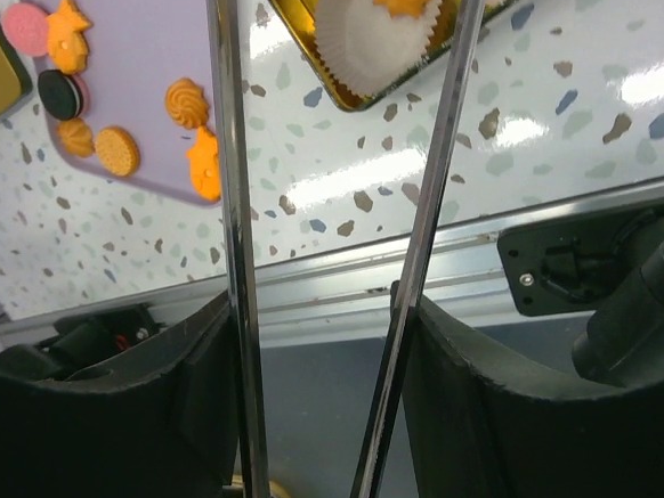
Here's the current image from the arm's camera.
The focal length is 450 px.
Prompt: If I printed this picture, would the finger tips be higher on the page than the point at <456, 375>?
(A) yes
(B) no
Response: A

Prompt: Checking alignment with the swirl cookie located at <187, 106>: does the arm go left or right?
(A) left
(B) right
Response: A

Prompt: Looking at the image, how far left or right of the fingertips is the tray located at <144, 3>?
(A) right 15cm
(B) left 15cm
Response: B

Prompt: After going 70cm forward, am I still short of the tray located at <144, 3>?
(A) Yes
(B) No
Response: B

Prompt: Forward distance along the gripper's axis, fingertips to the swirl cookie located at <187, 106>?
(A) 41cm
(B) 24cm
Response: B

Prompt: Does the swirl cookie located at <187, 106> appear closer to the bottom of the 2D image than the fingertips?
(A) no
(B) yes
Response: A

